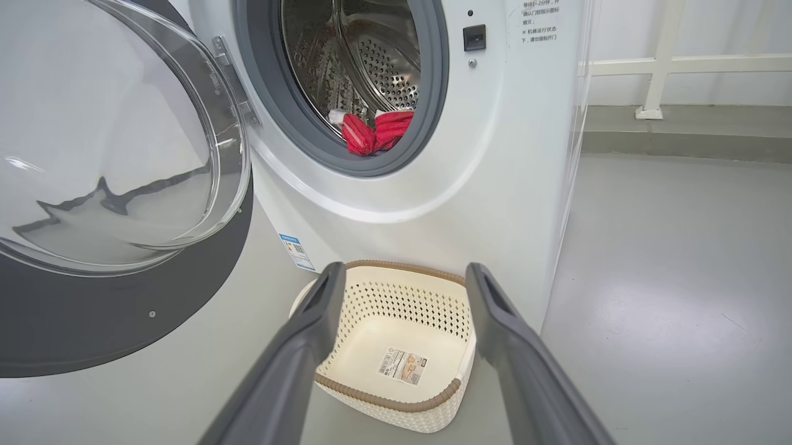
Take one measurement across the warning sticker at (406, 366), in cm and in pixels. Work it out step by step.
True span ≈ 7.1 cm
Edges: (383, 359), (422, 372)
Span in pixels = √((422 − 383)² + (372 − 359)²) = 41 px
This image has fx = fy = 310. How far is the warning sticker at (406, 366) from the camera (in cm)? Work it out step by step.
Depth = focal length × true span ÷ span in pixels = 310 × 7.1 ÷ 41 = 53.7 cm
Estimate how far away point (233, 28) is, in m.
0.430
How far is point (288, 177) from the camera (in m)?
0.559
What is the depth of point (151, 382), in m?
0.606
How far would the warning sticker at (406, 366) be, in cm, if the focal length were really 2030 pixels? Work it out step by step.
Depth = focal length × true span ÷ span in pixels = 2030 × 7.1 ÷ 41 = 351.5 cm
